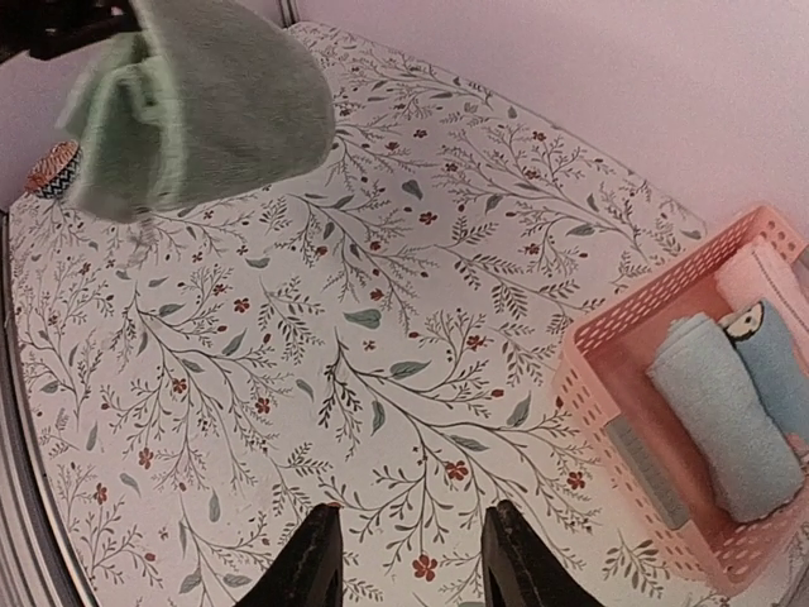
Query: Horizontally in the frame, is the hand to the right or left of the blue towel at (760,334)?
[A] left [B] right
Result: A
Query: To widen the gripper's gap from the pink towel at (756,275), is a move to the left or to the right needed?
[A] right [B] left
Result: B
